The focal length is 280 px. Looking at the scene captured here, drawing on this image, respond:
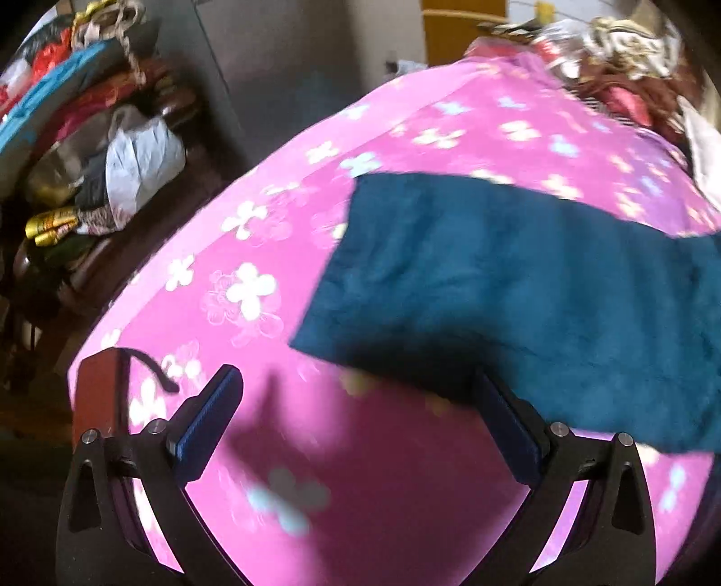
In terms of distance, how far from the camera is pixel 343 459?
10.5cm

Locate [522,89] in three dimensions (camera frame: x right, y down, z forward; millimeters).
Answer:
(224, -279, 247)

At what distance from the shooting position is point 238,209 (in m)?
0.202

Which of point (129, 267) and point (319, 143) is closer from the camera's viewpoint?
point (319, 143)

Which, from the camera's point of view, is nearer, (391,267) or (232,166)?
(391,267)

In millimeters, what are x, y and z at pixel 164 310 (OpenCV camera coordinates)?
(-134, 11, 160)

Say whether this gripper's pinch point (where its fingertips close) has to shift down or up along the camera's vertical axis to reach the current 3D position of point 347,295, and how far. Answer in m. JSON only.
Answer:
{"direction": "up", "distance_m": 0.035}

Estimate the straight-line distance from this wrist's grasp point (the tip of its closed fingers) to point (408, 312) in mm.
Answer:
36

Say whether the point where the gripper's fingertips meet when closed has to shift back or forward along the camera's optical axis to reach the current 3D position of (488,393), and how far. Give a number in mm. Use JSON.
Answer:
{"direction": "back", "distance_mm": 36}

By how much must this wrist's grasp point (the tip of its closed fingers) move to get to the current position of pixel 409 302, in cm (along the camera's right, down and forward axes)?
(2.6, -3.1, 0.3)

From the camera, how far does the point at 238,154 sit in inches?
28.51

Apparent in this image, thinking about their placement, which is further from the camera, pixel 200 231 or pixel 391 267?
pixel 200 231

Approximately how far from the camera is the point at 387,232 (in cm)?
15.2

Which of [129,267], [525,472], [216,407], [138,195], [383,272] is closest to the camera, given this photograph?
[525,472]

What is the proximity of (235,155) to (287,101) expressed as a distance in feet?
0.818

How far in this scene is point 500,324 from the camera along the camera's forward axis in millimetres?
117

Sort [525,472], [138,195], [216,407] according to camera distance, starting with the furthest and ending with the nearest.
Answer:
[138,195] > [216,407] > [525,472]

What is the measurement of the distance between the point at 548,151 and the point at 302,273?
244mm

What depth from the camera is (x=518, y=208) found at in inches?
5.44

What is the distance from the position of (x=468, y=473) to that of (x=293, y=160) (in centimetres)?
26.3

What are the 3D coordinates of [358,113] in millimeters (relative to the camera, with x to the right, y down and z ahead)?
(2, -200, 259)

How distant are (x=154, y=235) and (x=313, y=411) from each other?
777 millimetres

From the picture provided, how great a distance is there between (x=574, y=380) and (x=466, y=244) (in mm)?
90

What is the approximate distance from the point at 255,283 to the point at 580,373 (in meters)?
0.183

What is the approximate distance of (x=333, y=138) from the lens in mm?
239

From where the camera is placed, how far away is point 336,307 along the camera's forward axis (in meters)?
0.140

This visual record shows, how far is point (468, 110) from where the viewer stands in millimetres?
231
